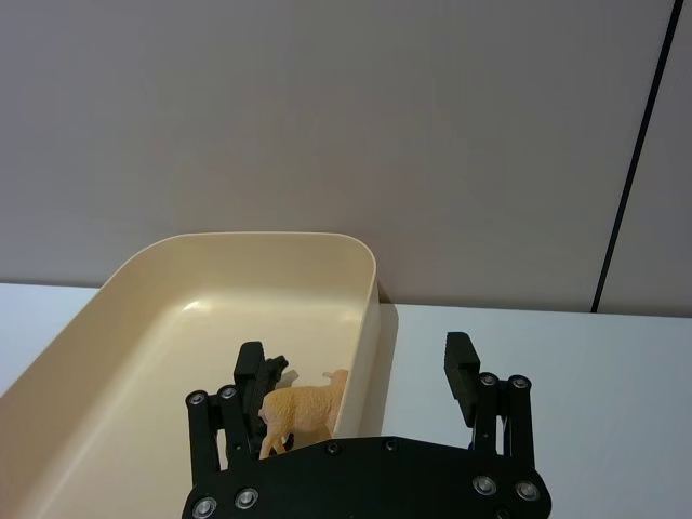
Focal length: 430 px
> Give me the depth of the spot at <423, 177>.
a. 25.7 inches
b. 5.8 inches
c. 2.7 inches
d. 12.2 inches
d
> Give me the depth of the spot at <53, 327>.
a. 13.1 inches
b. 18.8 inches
b
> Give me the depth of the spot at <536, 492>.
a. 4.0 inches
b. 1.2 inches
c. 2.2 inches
a
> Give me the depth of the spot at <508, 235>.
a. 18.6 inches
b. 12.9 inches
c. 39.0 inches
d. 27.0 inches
b
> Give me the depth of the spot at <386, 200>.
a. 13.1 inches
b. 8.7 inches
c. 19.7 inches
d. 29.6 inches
a
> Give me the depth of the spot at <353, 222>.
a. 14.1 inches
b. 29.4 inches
a
